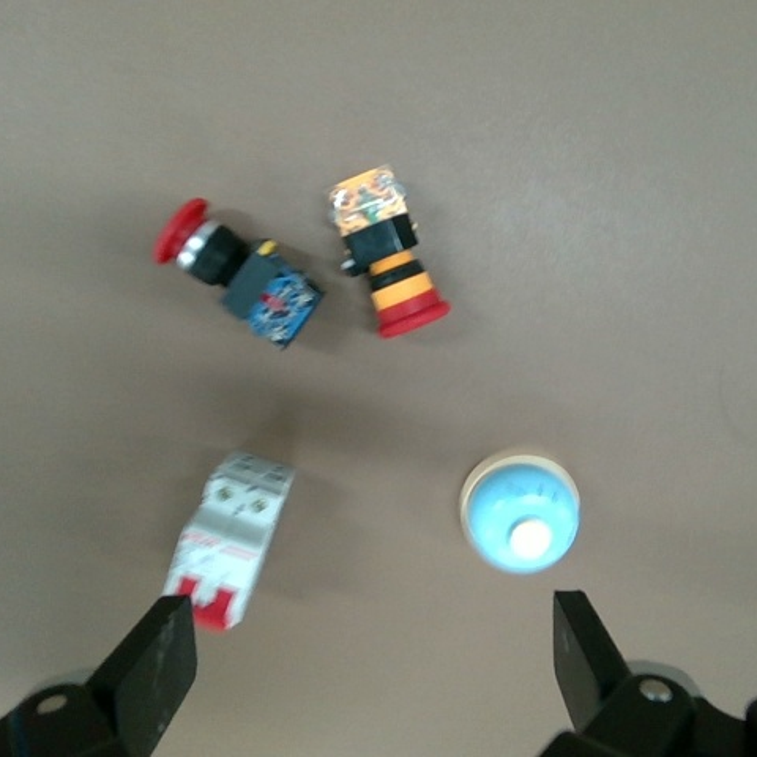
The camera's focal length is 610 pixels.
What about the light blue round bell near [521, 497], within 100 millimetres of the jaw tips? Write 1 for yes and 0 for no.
0
